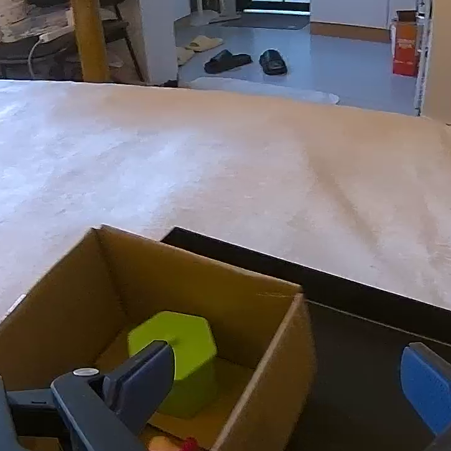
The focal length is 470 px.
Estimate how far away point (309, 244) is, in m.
0.438
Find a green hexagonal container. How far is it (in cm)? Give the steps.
Position in the image: (188, 333)
Edge pixels: (156, 314), (204, 406)
Apparent size = √((204 - 156)² + (406 - 314)²) = 104 px
Actual size ≈ 6.5 cm
Depth = focal length · actual size / apparent size = 470 · 6.5 / 104 = 29.4 cm
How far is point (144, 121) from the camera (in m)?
0.665
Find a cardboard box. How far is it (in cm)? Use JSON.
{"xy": [116, 280], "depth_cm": 31.3}
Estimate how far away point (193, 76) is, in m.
2.055
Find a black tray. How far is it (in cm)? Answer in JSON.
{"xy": [358, 426], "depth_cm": 28.2}
